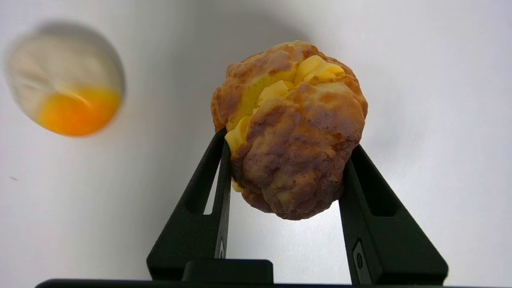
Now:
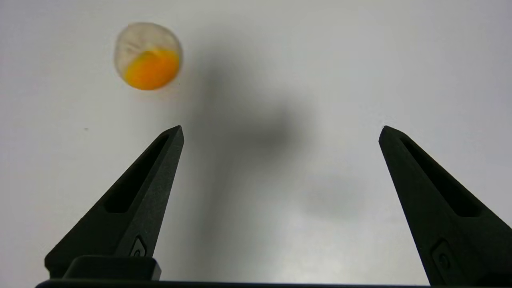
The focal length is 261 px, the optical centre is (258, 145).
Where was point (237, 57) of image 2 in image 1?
[205, 76]
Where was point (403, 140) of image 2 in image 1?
on the gripper
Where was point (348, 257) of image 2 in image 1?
out of view
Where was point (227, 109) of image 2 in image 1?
[197, 154]
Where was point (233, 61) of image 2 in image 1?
[201, 84]
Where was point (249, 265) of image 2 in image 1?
out of view
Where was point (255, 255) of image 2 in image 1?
out of view
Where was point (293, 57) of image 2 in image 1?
hidden
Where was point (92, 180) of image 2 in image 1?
[41, 237]
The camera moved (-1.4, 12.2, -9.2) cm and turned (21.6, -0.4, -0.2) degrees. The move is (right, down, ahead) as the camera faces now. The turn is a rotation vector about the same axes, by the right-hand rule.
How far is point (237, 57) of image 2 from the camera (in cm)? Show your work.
Match in image 1: (205, 76)
Lens distortion: small
Without the rotation = (205, 76) rotated by (-21.6, 0.4, 0.2) degrees = (208, 176)
Shift in y = 176 - 57 = 119 px
Pixels from centre = 176 - 145 = 31 px
Depth = (focal length · move down - pixels from centre · move ahead) / shift = (261 · 12.2 - 31 · (-9.2)) / 119 = (3184.2 - (-285.2)) / 119 = 3469.4 / 119 = 29.2 cm
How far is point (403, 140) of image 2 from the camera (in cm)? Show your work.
Match in image 1: it moves with the camera, so can't triangulate
Estimated depth ≈ 10.6 cm
